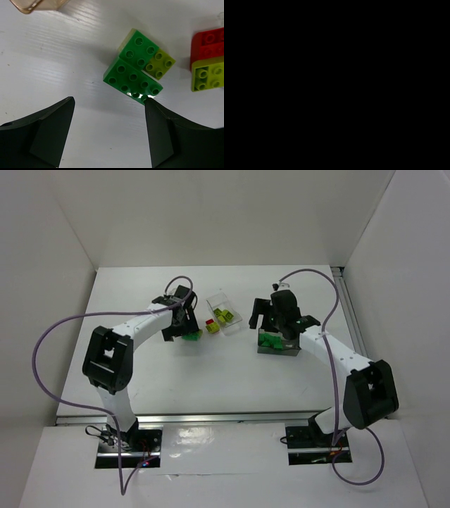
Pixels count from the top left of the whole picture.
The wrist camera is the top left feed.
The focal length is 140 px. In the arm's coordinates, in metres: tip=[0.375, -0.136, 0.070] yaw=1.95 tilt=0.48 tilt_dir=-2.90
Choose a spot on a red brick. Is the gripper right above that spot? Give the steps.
Red brick: pixel (208, 43)
Where the gripper would land: (105, 83)
Error right in the image: about 0.118 m
Error up in the image: about 0.058 m
Image right, in the arm's axes = (cos(yaw), sin(yaw)) = (cos(1.95), sin(1.95)) = (-0.370, 0.929)
Image up, in the arm's axes = (-sin(yaw), cos(yaw)) = (-0.929, -0.370)
Move = error right * image right + error up * image up = 0.118 * (-0.370, 0.929) + 0.058 * (-0.929, -0.370) = (-0.098, 0.088) m
Target = tip + move = (0.375, -0.136) + (-0.098, 0.088) = (0.277, -0.048) m
Length of the move = sqrt((-0.098)^2 + 0.088^2) = 0.132 m
Lined up (within 0.02 m)? 0.132 >= 0.02, so no
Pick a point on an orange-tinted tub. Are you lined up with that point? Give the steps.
Orange-tinted tub: pixel (35, 5)
Where the gripper would land: (105, 83)
Error right in the image: about -0.049 m
Error up in the image: about 0.087 m
Image right, in the arm's axes = (cos(yaw), sin(yaw)) = (cos(1.95), sin(1.95)) = (-0.370, 0.929)
Image up, in the arm's axes = (-sin(yaw), cos(yaw)) = (-0.929, -0.370)
Move = error right * image right + error up * image up = -0.049 * (-0.370, 0.929) + 0.087 * (-0.929, -0.370) = (-0.063, -0.078) m
Target = tip + move = (0.375, -0.136) + (-0.063, -0.078) = (0.312, -0.214) m
Length of the move = sqrt((-0.063)^2 + (-0.078)^2) = 0.100 m
Lined up (within 0.02 m)? 0.100 >= 0.02, so no
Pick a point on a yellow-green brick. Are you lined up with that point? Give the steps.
Yellow-green brick: pixel (160, 63)
Where the gripper would land: (105, 83)
Error right in the image: about 0.066 m
Error up in the image: about 0.033 m
Image right, in the arm's axes = (cos(yaw), sin(yaw)) = (cos(1.95), sin(1.95)) = (-0.370, 0.929)
Image up, in the arm's axes = (-sin(yaw), cos(yaw)) = (-0.929, -0.370)
Move = error right * image right + error up * image up = 0.066 * (-0.370, 0.929) + 0.033 * (-0.929, -0.370) = (-0.055, 0.049) m
Target = tip + move = (0.375, -0.136) + (-0.055, 0.049) = (0.320, -0.087) m
Length of the move = sqrt((-0.055)^2 + 0.049^2) = 0.074 m
Lined up (within 0.02 m)? 0.074 >= 0.02, so no
